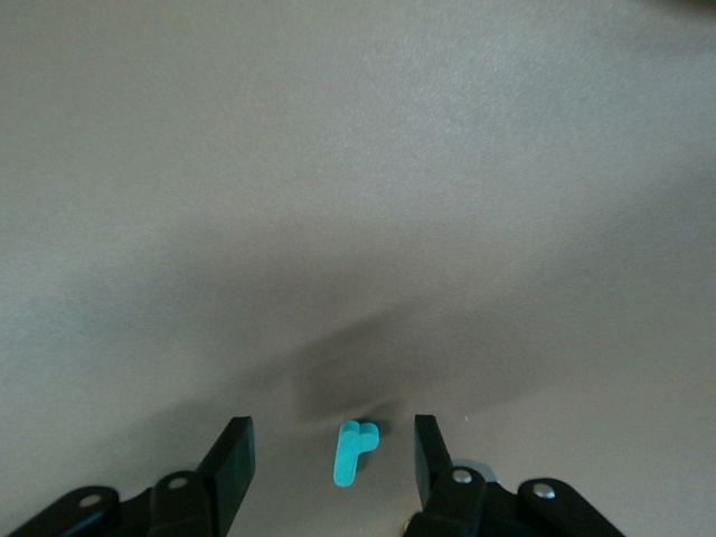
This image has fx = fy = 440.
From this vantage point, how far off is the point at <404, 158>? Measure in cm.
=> 16.6 cm.
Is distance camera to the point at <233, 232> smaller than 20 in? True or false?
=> True.
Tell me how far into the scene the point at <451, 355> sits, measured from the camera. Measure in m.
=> 0.179 m.
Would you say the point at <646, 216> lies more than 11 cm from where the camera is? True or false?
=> True.
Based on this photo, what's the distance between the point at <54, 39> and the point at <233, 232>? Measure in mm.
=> 92 mm.
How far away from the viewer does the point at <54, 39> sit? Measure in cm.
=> 15.5 cm.
